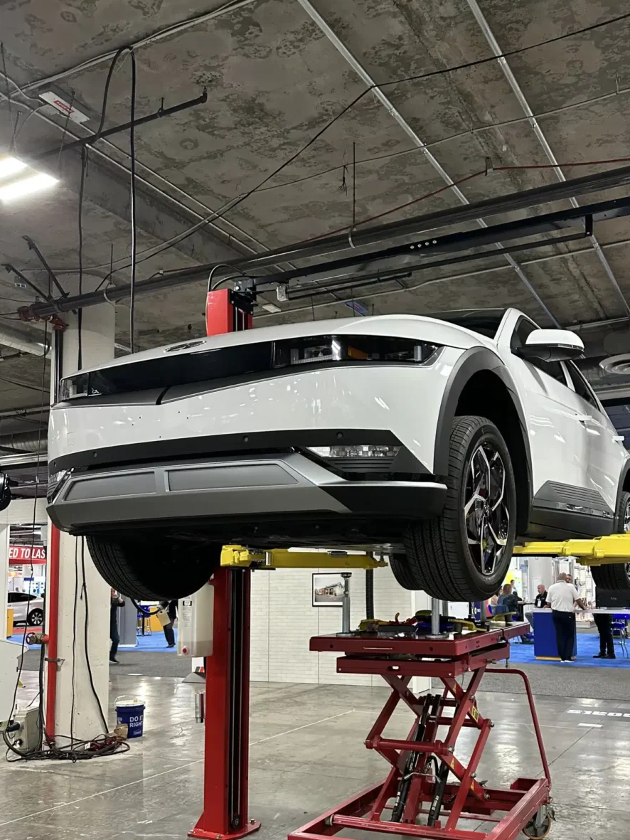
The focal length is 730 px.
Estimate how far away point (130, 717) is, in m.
7.03
